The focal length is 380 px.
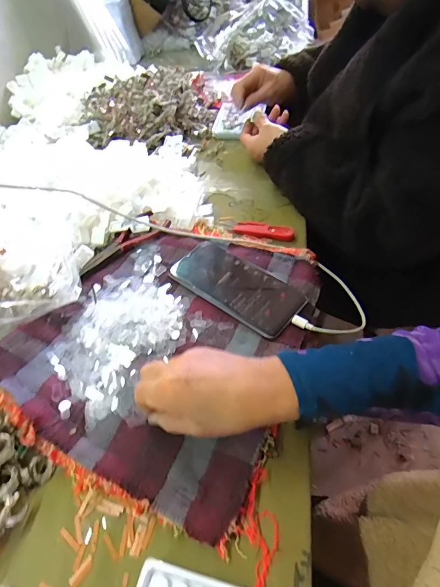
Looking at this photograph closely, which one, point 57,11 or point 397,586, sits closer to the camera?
point 397,586

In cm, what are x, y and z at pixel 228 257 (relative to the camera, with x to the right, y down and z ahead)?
(1.1, -4.6, 47.5)

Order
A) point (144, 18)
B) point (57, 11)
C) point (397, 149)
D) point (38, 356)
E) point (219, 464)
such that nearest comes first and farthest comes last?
point (219, 464)
point (38, 356)
point (397, 149)
point (57, 11)
point (144, 18)

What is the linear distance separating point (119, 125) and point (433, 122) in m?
0.514

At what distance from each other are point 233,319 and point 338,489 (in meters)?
0.817

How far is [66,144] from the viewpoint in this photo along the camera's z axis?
677mm

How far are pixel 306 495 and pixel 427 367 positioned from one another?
0.149 m

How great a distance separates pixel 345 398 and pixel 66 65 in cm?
102.1

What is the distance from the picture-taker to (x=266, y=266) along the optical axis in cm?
46.9

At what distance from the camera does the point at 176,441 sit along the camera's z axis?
33.3 centimetres

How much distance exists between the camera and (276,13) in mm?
1033

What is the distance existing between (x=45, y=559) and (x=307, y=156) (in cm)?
53.6

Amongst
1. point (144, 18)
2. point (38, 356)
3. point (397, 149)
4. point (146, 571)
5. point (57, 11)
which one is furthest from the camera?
point (144, 18)

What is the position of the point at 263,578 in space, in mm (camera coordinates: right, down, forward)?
(32, 209, 277)

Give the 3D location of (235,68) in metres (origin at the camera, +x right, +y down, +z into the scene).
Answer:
(0.042, -0.616, 1.033)

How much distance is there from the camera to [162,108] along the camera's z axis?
734 millimetres

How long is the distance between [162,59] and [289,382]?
1.231 metres

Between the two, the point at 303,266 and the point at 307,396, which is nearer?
the point at 307,396

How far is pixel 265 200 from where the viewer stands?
59.2 cm

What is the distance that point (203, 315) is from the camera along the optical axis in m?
0.424

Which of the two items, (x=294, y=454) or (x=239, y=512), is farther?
(x=294, y=454)

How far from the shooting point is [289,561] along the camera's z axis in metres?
0.283

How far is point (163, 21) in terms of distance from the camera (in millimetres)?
1202
